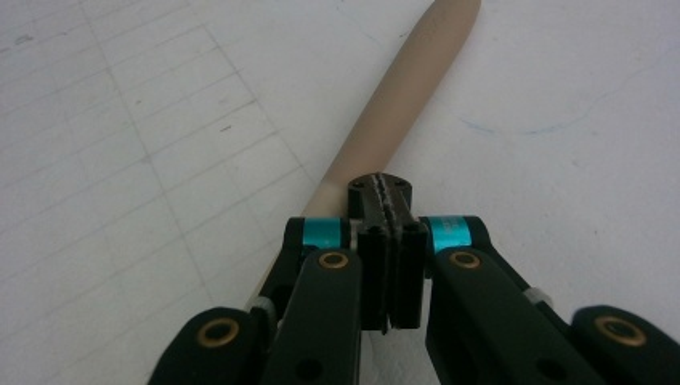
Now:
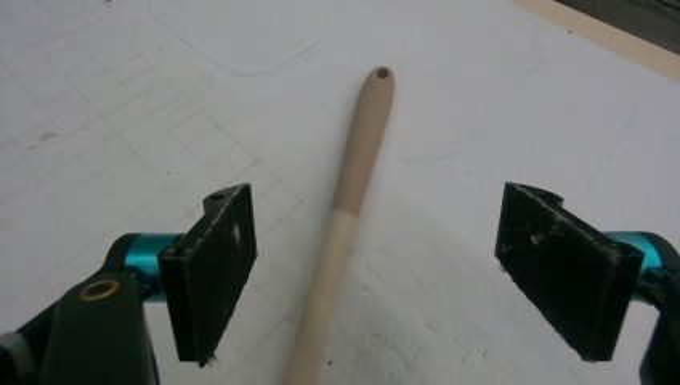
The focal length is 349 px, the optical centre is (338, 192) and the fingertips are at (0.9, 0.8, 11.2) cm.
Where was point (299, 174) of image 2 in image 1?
[307, 125]
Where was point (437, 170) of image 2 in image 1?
[523, 150]
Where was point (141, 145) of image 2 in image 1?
[120, 61]
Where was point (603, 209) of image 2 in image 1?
out of view
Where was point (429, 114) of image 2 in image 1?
[528, 61]
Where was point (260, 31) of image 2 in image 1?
out of view
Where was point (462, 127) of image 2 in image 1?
[582, 87]
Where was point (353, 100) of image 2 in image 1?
[411, 28]
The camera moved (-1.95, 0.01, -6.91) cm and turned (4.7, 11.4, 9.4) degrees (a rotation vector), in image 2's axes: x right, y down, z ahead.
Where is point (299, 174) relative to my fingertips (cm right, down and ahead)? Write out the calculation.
Match in image 1: (307, 125)
Lens distortion: small
With the camera's turn undone = (307, 125) rotated by (-4.7, -11.4, -9.4) degrees = (227, 164)
Shift in x = 227 − 299 = -72 px
Pixels from centre = 227 − 338 = -111 px
Depth = (focal length × move right − pixels from centre × move ahead) ÷ shift = (349 × (-1.95) − (-111) × (-6.91)) ÷ (-72) = (-680.55 − 767.01) ÷ (-72) = -1447.56 ÷ (-72) = 20.1 cm
Right of the camera = (x − centre x) × depth ÷ focal length = (299 − 338) × 20.1 ÷ 349 = -2.2 cm
Down from the camera = (y − centre y) × depth ÷ focal length = (174 − 192) × 20.1 ÷ 349 = -1.0 cm
From the fingertips = (right, down, depth) − fingertips = (-2.2, -1.0, 20.1) − (0.9, 0.8, 11.2) = (-3.1, -1.8, 8.9) cm
Between the fingers? no
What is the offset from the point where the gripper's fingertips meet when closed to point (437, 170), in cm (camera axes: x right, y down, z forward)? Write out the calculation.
Match in image 1: (523, 150)
Lens distortion: small
With the camera's turn undone = (523, 150) rotated by (-4.7, -11.4, -9.4) degrees = (435, 159)
Shift in y = 159 − 170 = -11 px
Pixels from centre = 159 − 192 = -33 px
Depth = (focal length × move down − pixels from centre × move ahead) ÷ shift = (349 × 0.01 − (-33) × (-6.91)) ÷ (-11) = (3.49 − 228.03) ÷ (-11) = -224.54 ÷ (-11) = 20.4 cm
Right of the camera = (x − centre x) × depth ÷ focal length = (437 − 338) × 20.4 ÷ 349 = 5.8 cm
Down from the camera = (y − centre y) × depth ÷ focal length = (170 − 192) × 20.4 ÷ 349 = -1.3 cm
From the fingertips = (right, down, depth) − fingertips = (5.8, -1.3, 20.4) − (0.9, 0.8, 11.2) = (4.9, -2.1, 9.2) cm
Between the fingers? no
